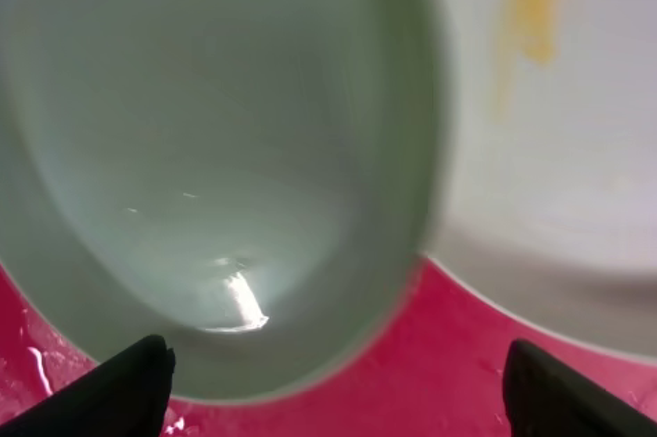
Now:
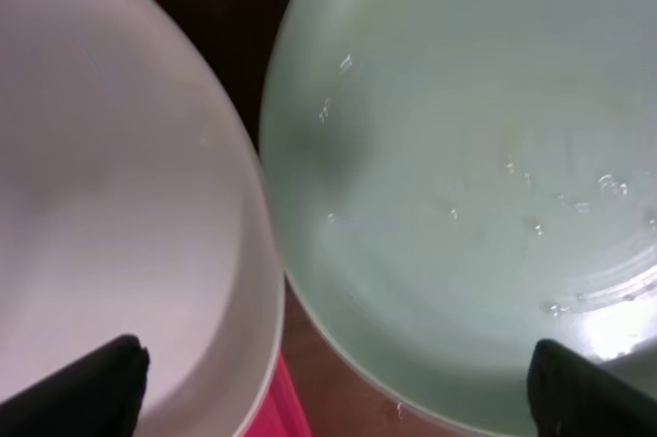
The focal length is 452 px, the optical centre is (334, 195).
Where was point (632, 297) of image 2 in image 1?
out of view
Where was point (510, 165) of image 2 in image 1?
out of view
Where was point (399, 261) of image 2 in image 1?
out of view
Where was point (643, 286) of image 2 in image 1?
out of view
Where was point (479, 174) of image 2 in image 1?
out of view
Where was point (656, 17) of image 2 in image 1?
out of view
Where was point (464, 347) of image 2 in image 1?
out of view
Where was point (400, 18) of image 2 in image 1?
out of view
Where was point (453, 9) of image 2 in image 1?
out of view
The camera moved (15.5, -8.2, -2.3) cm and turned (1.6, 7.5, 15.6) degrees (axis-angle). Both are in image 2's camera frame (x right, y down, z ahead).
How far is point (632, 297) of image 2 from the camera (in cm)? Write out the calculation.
In image 1: out of view, so can't triangulate
Depth by eye ≈ 15.3 cm
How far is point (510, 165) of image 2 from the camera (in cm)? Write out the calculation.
In image 1: out of view, so can't triangulate
Depth by eye ≈ 14.5 cm
